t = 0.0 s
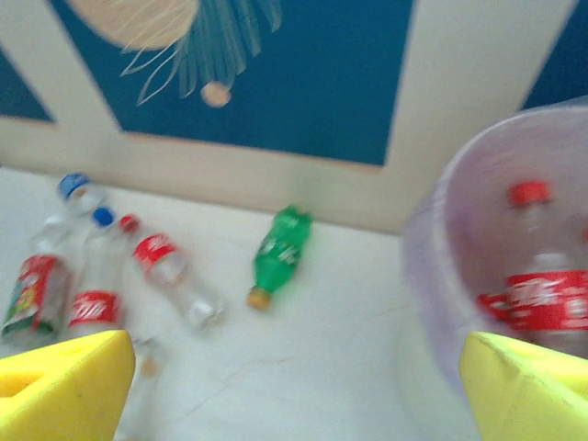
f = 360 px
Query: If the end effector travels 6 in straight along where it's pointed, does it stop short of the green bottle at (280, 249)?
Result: Yes
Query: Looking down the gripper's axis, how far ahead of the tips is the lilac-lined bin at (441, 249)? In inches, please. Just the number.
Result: 4.5
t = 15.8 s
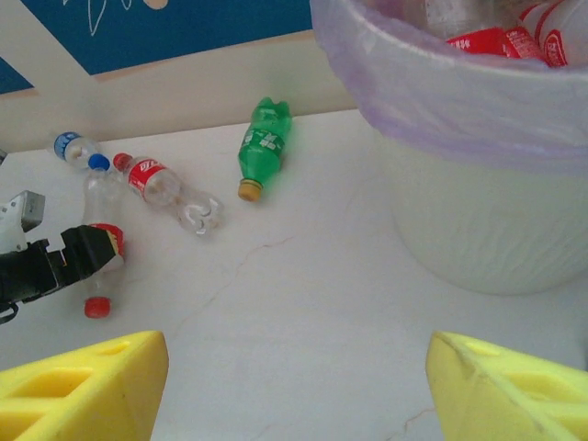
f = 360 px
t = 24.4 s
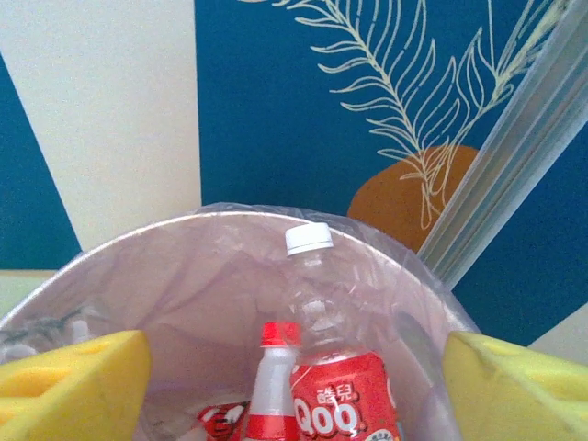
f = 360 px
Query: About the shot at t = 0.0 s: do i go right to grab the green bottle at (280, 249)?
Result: No
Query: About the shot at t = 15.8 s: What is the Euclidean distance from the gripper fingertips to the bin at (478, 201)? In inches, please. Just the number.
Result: 7.0
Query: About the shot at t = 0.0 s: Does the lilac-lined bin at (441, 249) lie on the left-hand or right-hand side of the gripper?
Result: right
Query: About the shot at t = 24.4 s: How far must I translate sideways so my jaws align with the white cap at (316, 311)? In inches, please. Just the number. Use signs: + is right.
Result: 0.6
